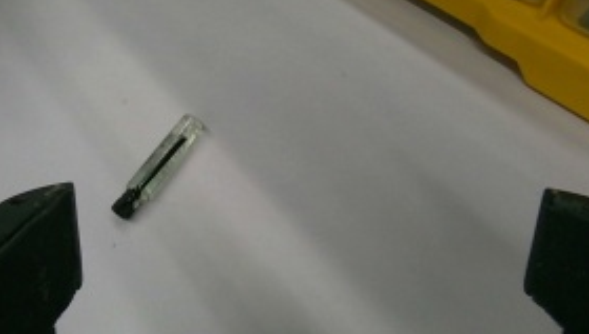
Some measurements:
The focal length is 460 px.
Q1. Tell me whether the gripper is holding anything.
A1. No, it's empty.

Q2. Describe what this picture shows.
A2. A small clear vial with a black cap lies on a pale surface between two dark gripper fingers, with part of a yellow object in the top right corner.

Q3. Work out how far point (543, 162) is from the camera's viewpoint. Use centimeters. A rough figure will do.
A3. ~19 centimetres

Q4. Camera distance of the point near (547, 38)? Use centimeters. A rough figure will do.
A4. ~19 centimetres

Q5. I'm wondering how far the tube near (158, 167) is from point (438, 324). Use centimeters. A rough figure will do.
A5. ~12 centimetres

Q6. How far is it from the point near (547, 38) over to point (440, 85)? Use centimeters. A rough figure will do.
A6. ~4 centimetres

